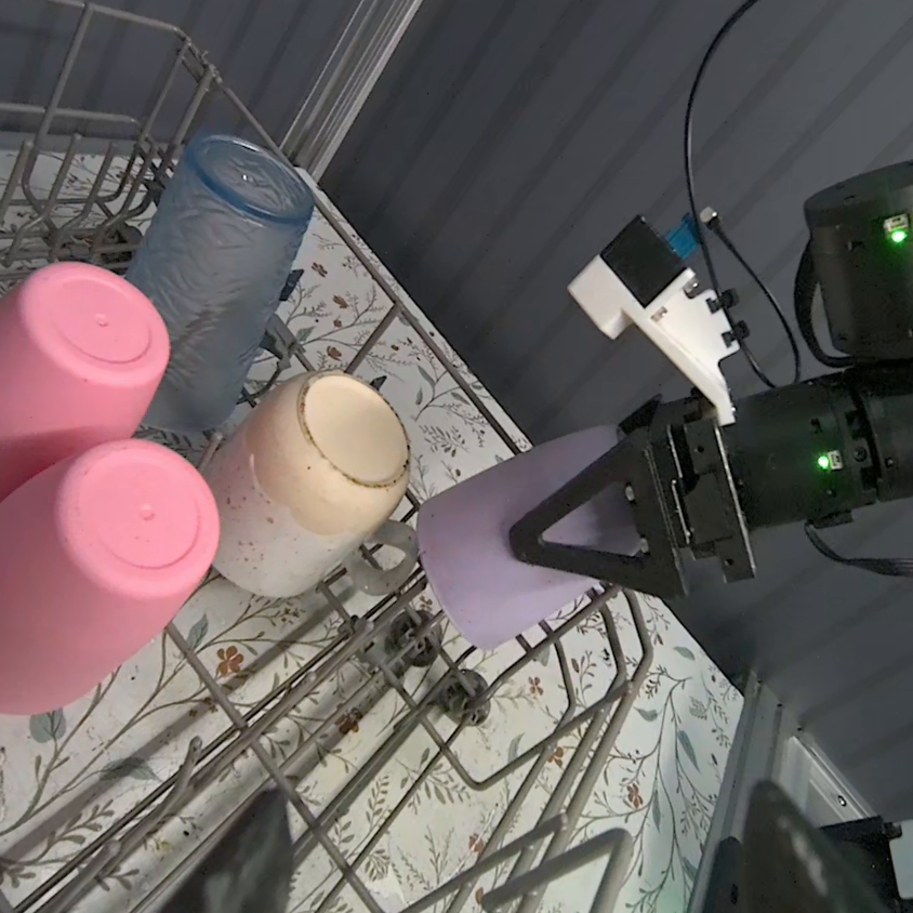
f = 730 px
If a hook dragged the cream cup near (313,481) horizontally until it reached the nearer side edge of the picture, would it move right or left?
left

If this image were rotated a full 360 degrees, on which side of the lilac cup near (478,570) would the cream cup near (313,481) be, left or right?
left

